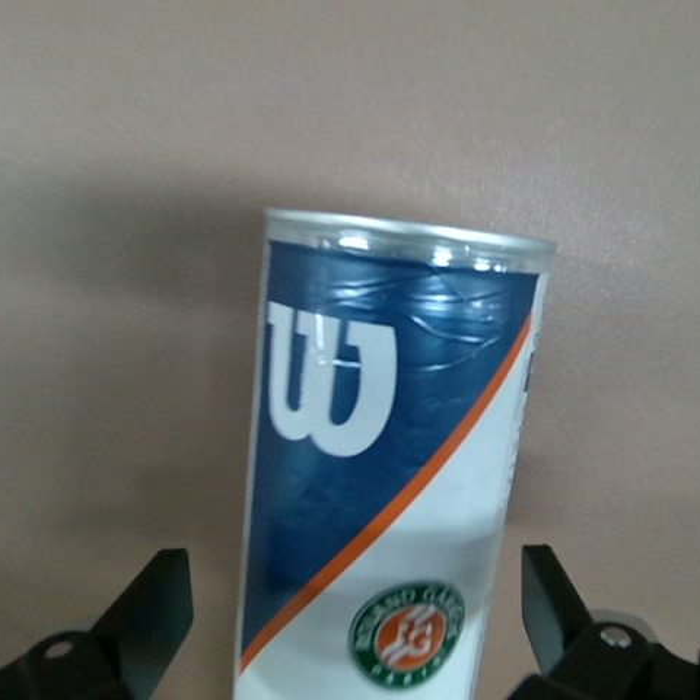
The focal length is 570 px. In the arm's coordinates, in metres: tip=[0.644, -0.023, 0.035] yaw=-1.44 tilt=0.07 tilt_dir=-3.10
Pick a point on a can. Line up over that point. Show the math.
Can: at (398, 327)
Where the gripper would land: (357, 557)
Gap right in the image: about 0.013 m
Gap up in the image: about 0.073 m
Image right, in the arm's axes = (cos(yaw), sin(yaw)) = (cos(-1.44), sin(-1.44)) = (0.130, -0.991)
Image up, in the arm's axes = (-sin(yaw), cos(yaw)) = (0.991, 0.130)
Move = gap right * image right + gap up * image up = 0.013 * (0.130, -0.991) + 0.073 * (0.991, 0.130) = (0.074, -0.003) m
New position = tip + move = (0.644, -0.023) + (0.074, -0.003) = (0.718, -0.026) m
Length of the move = sqrt(0.074^2 + (-0.003)^2) = 0.074 m
Lined up already (within 0.02 m)? 0.074 >= 0.02, so no
